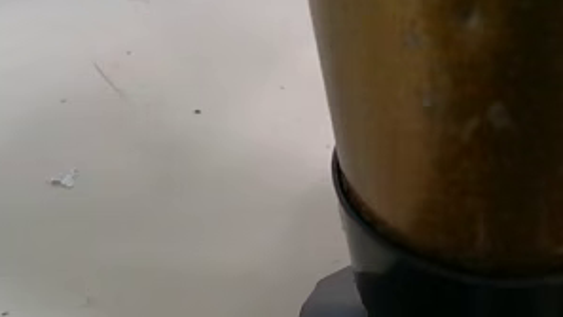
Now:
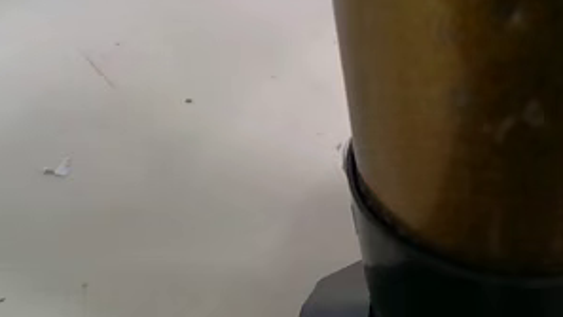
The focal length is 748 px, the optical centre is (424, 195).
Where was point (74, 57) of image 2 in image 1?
[82, 65]
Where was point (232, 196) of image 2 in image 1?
[239, 209]
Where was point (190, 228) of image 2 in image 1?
[196, 242]
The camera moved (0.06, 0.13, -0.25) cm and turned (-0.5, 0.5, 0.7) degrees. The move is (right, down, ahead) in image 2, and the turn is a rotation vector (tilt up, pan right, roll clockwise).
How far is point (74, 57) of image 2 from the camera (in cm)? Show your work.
Match in image 1: (82, 65)
Lens distortion: small
Corrected for the turn = (82, 65) rotated by (0.5, -0.5, -0.7) degrees = (72, 62)
Disparity in y = 62 − 57 = 5 px, too small to triangulate
Estimated depth ≈ 14.0 cm
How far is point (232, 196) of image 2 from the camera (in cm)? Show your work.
Match in image 1: (239, 209)
Lens distortion: small
Corrected for the turn = (239, 209) rotated by (0.5, -0.5, -0.7) degrees = (232, 205)
Disparity in y = 205 − 196 = 9 px, too small to triangulate
Estimated depth ≈ 11.7 cm
